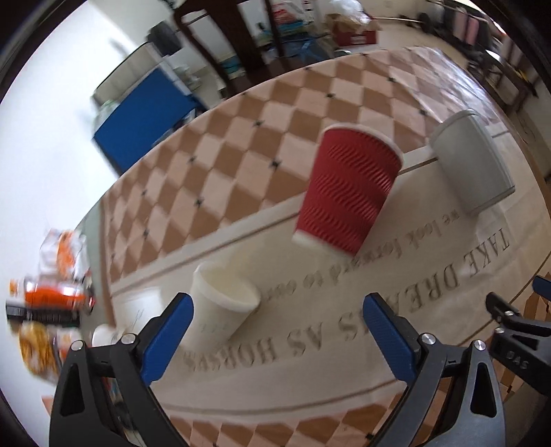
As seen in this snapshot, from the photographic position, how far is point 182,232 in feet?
0.959

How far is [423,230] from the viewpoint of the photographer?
0.202m

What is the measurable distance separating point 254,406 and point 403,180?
34.7cm

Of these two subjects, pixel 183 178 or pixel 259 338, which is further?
pixel 183 178

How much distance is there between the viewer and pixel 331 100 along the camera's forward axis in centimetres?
27.0

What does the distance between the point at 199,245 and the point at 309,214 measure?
169 mm

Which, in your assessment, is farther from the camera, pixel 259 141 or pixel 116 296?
pixel 116 296

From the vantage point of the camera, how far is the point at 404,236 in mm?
208

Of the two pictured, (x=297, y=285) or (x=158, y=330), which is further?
(x=297, y=285)

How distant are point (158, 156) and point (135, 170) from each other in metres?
0.072

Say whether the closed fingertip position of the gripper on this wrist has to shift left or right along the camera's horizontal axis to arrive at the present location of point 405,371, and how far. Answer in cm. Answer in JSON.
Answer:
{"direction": "right", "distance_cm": 5.4}

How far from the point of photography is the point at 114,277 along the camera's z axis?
0.328 meters

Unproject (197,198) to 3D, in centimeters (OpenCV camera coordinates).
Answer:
(-11.7, -5.1, 29.6)

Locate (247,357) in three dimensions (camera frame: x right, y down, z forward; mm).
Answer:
(-37, 154, 228)

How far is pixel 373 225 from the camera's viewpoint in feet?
0.725

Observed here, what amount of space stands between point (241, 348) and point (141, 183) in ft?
1.152

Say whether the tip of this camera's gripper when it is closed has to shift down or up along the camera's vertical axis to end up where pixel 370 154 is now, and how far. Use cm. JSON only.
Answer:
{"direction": "up", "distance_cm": 10.2}

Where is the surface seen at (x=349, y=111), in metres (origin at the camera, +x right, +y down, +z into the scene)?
(0.105, -0.176, 0.258)

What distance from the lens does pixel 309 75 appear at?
0.957 feet

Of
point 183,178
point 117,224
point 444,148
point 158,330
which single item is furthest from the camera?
point 117,224

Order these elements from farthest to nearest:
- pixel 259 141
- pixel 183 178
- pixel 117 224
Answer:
1. pixel 117 224
2. pixel 183 178
3. pixel 259 141

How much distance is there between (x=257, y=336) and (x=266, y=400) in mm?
93

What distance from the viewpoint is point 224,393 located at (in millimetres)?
224

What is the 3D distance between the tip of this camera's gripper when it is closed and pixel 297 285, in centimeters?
10.6

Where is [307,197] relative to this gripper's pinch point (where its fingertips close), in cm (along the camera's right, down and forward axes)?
(2.9, -6.8, 6.0)

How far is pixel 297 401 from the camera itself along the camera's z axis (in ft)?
0.652

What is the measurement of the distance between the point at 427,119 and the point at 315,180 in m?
0.229
